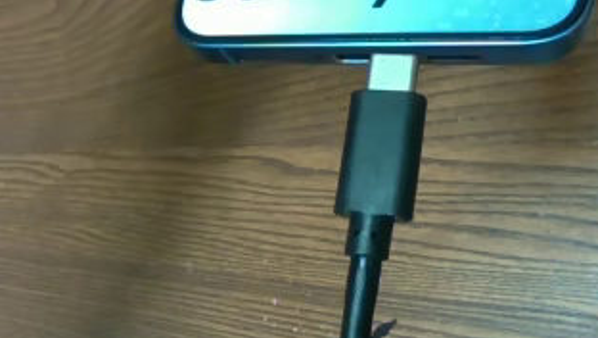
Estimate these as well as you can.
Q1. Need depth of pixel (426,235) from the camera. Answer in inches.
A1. Estimated at 11.7 inches.

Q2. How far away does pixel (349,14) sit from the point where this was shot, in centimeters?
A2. 10.5 centimeters, roughly.

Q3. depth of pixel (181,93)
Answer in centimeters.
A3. 40.8 centimeters.

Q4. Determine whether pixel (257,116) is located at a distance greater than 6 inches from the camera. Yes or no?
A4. yes

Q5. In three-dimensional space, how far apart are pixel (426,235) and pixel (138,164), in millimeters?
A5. Around 209 millimeters, point to point.

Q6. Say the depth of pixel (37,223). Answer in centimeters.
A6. I'd say 46.9 centimeters.

